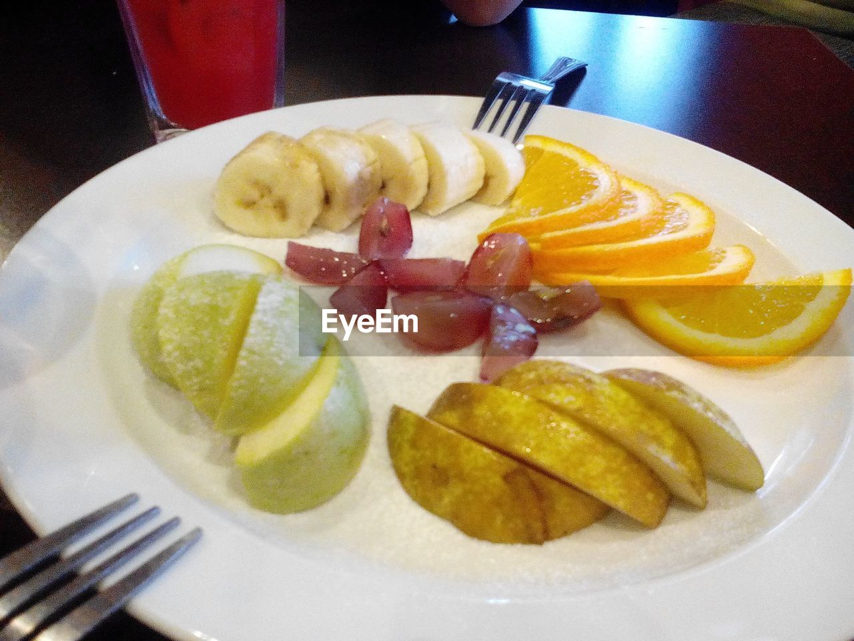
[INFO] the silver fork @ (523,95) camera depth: 13.7in.
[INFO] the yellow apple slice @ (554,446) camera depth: 7.8in.
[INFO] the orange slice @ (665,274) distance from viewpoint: 10.5in.
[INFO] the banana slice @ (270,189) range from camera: 10.9in.
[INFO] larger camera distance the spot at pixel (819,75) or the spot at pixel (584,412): The spot at pixel (819,75).
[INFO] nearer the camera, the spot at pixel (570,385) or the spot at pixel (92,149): The spot at pixel (570,385).
